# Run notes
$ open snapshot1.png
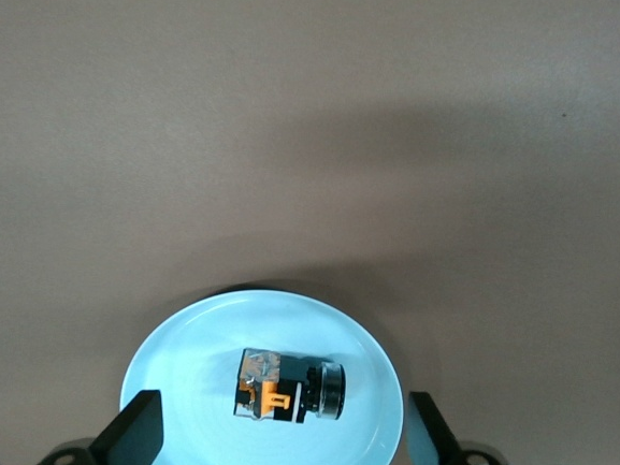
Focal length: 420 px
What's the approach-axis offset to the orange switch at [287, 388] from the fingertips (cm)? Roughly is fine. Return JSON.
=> {"value_cm": 8}
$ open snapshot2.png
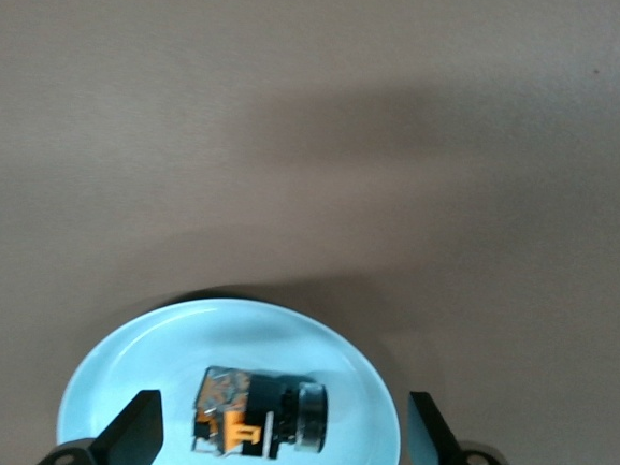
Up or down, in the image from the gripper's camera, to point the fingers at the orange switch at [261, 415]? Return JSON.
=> {"value": "down"}
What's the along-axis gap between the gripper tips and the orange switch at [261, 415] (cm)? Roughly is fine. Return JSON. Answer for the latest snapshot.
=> {"value_cm": 3}
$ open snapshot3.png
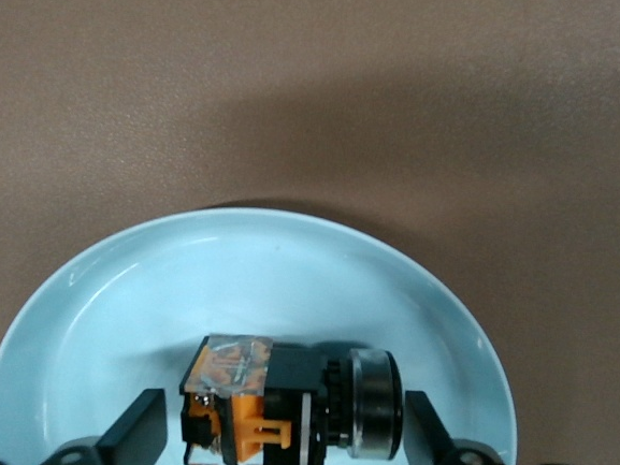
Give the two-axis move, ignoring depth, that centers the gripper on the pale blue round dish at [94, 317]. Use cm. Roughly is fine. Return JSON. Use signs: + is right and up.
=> {"right_cm": -7, "up_cm": 4}
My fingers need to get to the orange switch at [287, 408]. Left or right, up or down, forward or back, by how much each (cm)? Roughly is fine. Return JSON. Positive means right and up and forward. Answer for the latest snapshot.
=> {"right_cm": 0, "up_cm": 2, "forward_cm": -4}
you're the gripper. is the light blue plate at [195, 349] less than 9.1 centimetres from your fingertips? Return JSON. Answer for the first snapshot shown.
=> {"value": false}
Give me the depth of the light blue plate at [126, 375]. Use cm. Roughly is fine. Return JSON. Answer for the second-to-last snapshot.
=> {"value_cm": 23}
